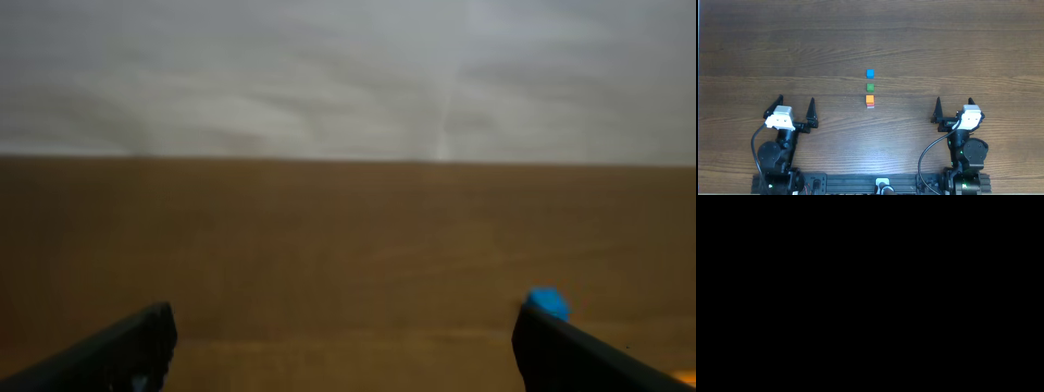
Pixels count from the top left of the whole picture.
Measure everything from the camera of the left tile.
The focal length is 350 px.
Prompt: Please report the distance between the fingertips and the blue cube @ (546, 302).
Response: 12.0 inches

